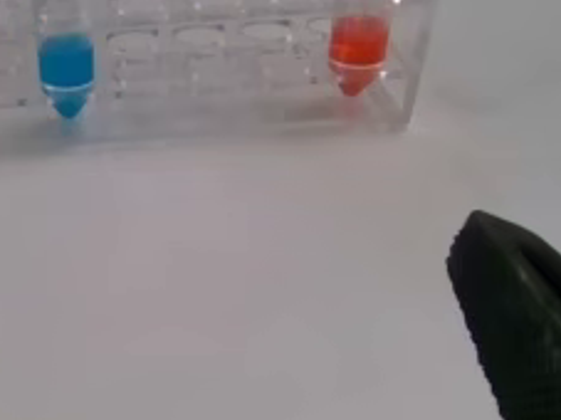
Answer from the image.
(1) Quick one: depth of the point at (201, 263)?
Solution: 343 mm
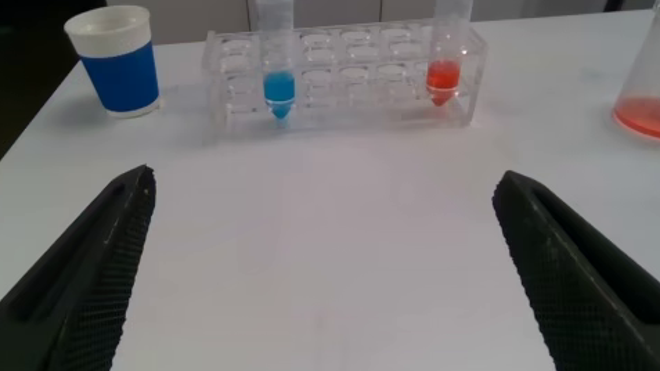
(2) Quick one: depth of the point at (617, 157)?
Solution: 389 mm
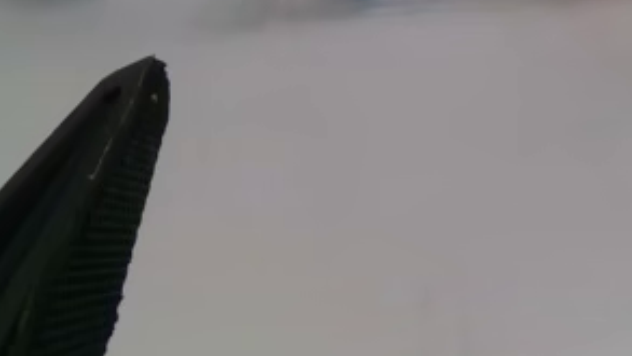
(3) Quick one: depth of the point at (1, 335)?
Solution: 72 mm
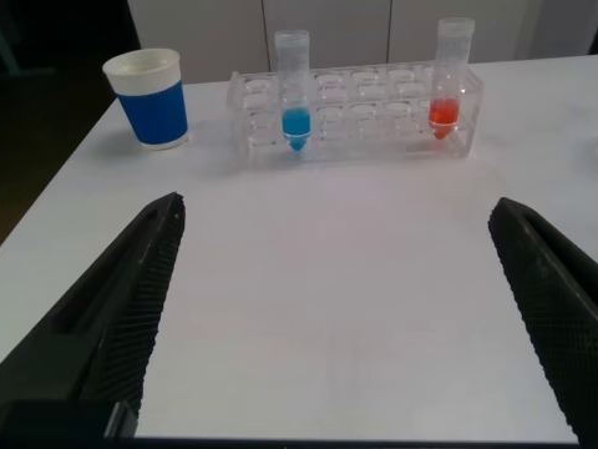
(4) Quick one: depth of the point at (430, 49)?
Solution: 1232 mm
